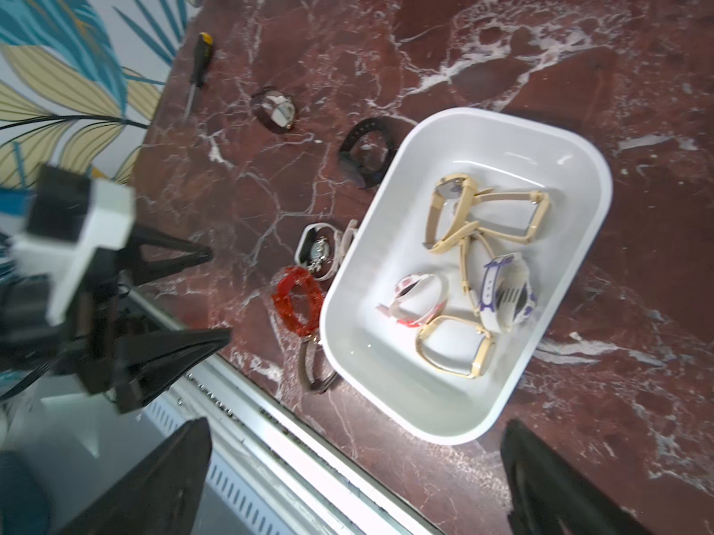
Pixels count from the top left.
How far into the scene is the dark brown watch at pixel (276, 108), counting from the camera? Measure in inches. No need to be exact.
16 inches
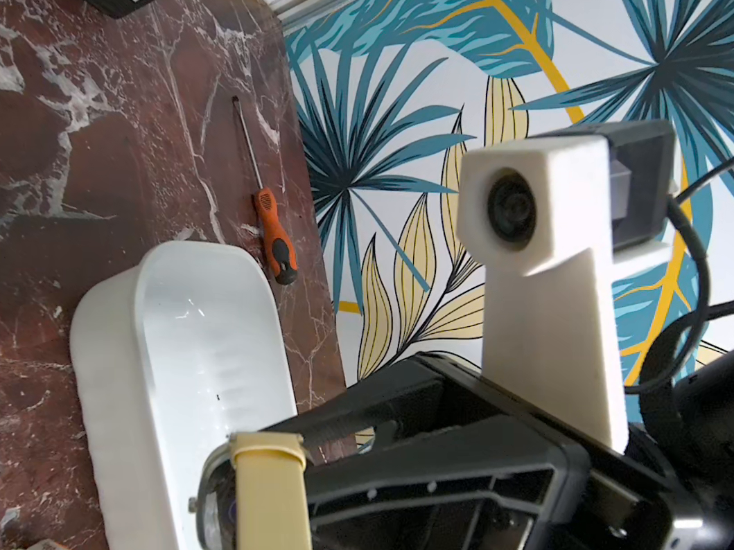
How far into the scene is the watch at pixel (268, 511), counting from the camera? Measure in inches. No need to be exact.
4 inches
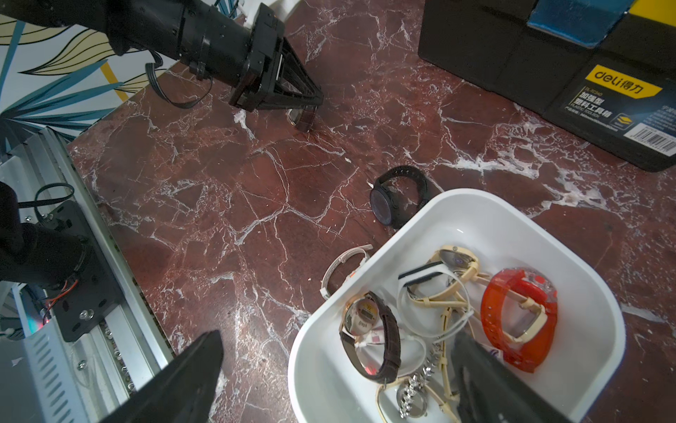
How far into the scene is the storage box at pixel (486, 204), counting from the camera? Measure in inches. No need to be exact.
9 inches
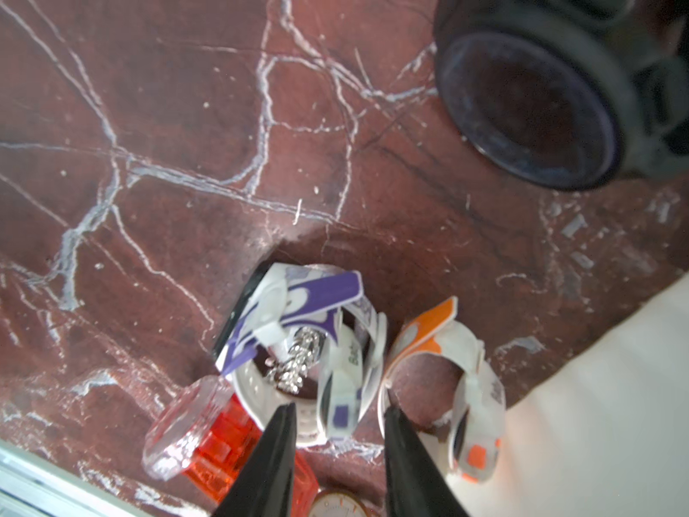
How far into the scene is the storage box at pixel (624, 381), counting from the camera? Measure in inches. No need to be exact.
3 inches
